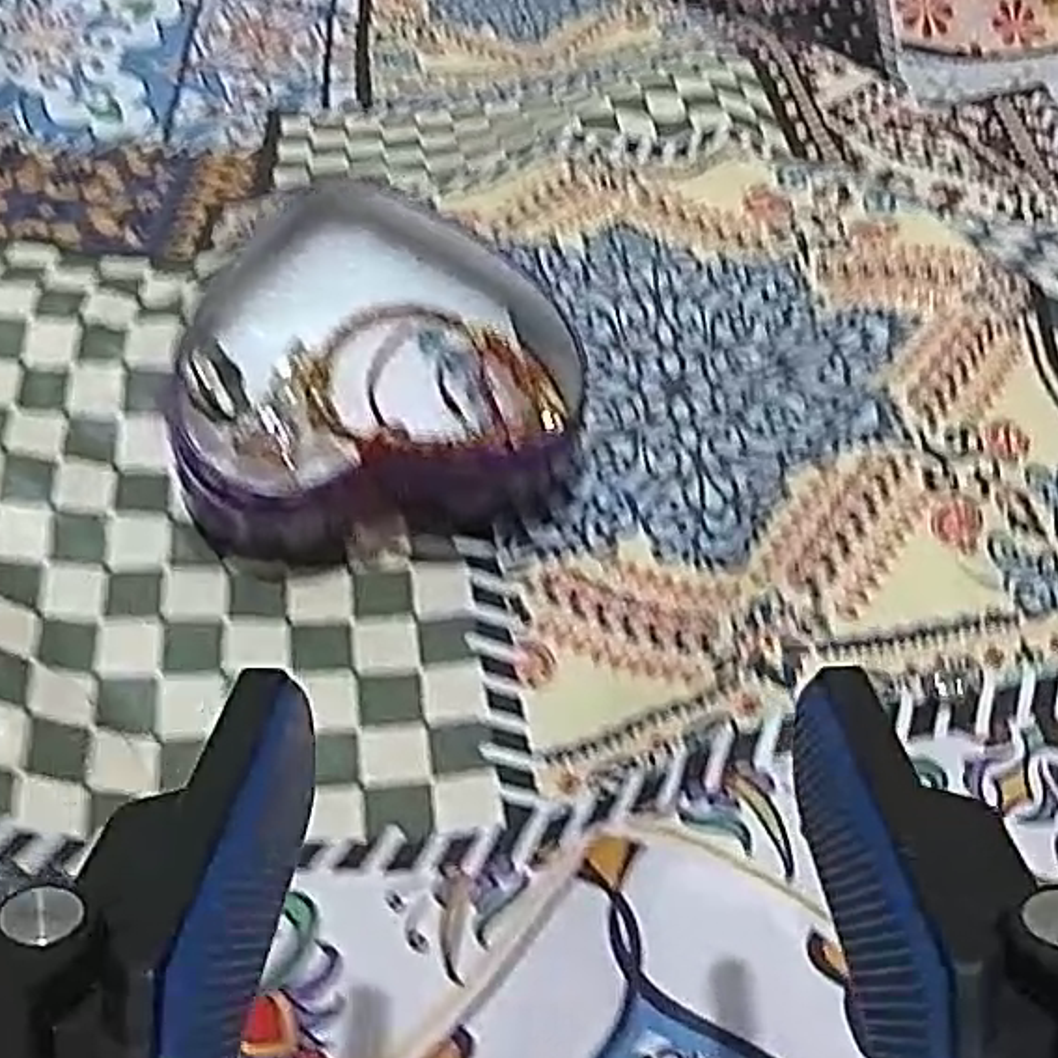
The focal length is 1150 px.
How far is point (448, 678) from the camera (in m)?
0.250
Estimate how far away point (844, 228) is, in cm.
37.0
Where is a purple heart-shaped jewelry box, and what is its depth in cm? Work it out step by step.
Pixel: (362, 262)
Opposite edges: (164, 399), (568, 326)
Apparent span = √((568 - 164)² + (399 - 326)²) = 411 px
Actual span ≈ 10.0 cm
Depth = focal length × actual span / apparent span = 1150 × 10.0 / 411 = 28.0 cm
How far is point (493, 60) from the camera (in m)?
0.552
